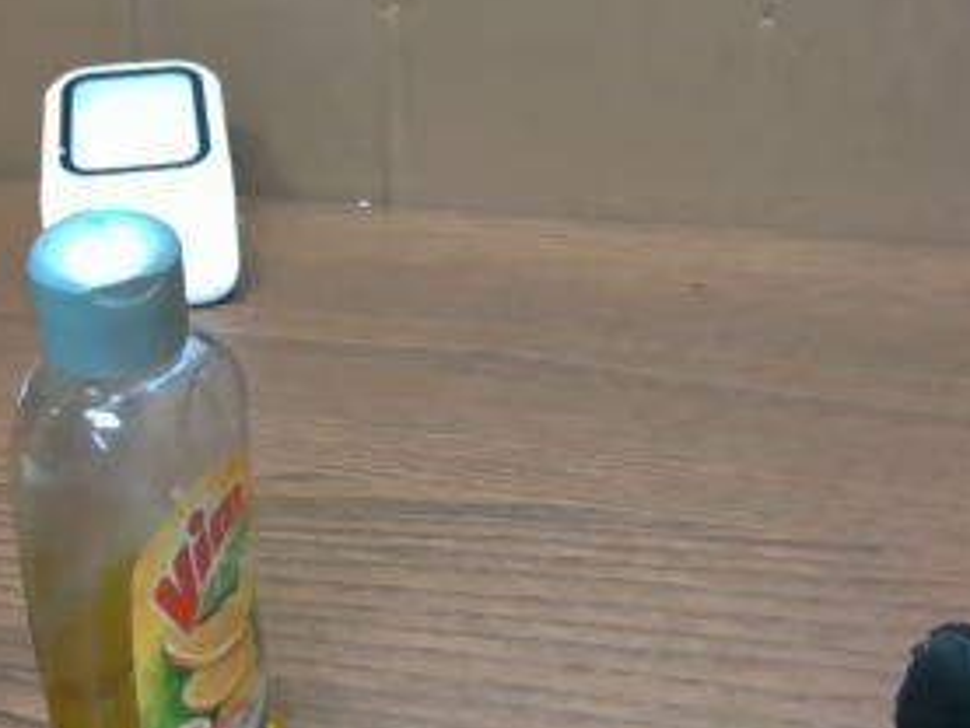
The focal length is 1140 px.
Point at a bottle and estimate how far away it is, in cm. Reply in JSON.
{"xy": [134, 481], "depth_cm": 23.3}
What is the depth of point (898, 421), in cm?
44.5
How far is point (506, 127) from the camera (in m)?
0.621
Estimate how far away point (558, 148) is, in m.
0.618
